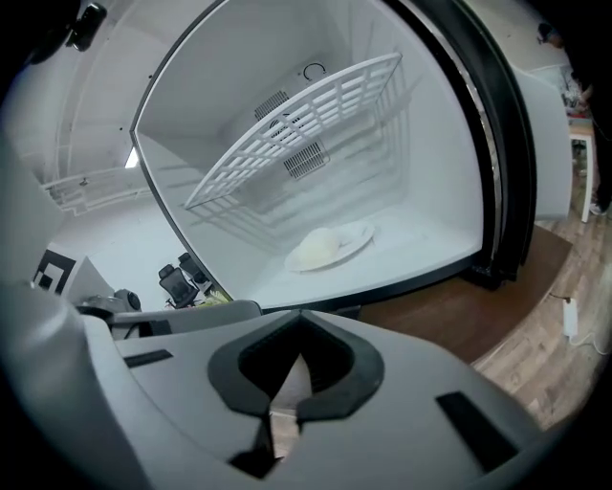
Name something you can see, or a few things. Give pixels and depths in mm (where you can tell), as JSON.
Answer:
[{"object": "tilted white wire rack", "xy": [287, 124]}, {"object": "plate", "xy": [357, 239], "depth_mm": 231}]

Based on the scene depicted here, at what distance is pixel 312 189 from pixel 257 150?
16.3cm

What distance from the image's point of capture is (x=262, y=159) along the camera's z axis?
22.7cm

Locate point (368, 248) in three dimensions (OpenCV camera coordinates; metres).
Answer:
(0.097, 0.010, 0.210)

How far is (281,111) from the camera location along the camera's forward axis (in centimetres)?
11.6

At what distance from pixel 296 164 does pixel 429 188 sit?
26.4 cm

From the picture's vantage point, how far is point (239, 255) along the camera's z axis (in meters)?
0.285

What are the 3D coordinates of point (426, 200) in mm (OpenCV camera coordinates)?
(195, -67, 188)

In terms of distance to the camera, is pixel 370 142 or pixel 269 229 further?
pixel 269 229

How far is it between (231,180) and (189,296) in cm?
324.4

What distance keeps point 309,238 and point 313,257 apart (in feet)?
0.125

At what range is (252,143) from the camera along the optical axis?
6.41 inches

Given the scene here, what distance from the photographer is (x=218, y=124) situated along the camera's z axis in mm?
269

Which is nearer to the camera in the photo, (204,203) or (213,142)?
(204,203)

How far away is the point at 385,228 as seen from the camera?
0.229 m

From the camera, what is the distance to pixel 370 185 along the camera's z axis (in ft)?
0.947

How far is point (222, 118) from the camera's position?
0.256m

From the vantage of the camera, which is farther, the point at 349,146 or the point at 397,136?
the point at 349,146
